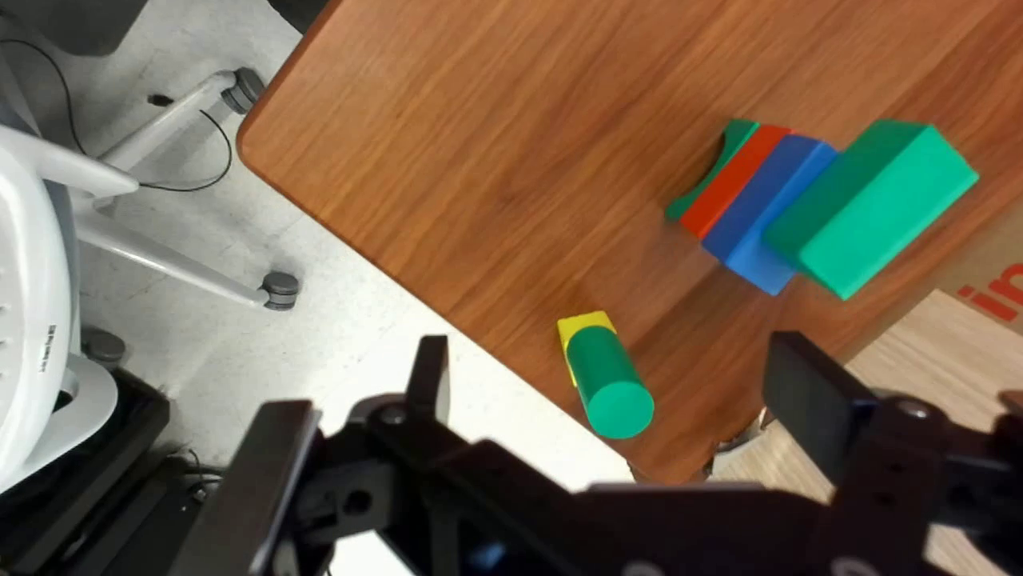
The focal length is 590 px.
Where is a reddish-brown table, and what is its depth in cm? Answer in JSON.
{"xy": [479, 159], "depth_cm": 30.3}
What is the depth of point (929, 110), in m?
0.306
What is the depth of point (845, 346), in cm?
34.9
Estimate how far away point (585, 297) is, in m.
0.331
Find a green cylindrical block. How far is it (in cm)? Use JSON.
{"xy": [611, 384], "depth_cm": 24.9}
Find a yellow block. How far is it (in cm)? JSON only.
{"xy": [582, 322], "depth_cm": 32.5}
